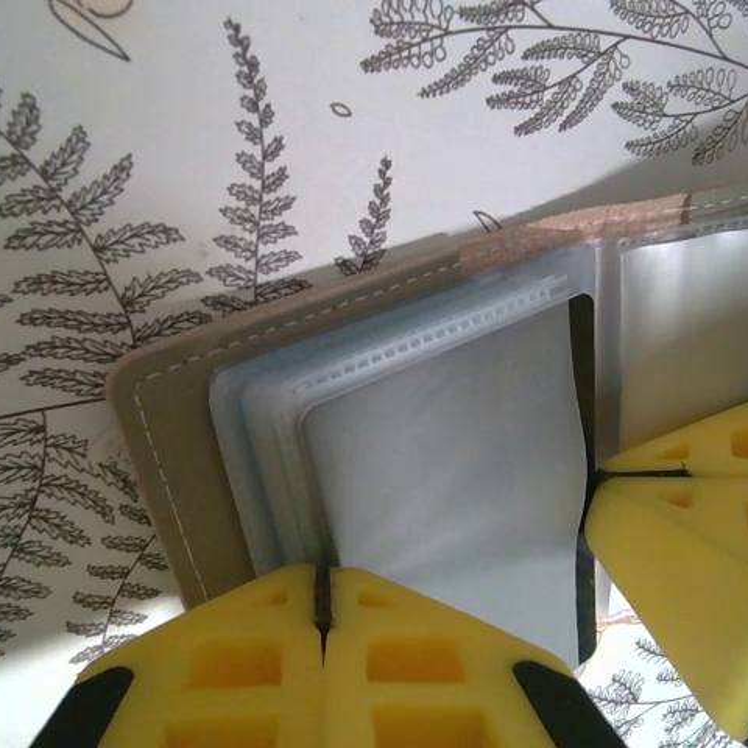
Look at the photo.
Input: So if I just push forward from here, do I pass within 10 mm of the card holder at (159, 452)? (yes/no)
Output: no
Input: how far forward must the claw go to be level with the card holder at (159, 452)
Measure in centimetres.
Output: 0.5 cm
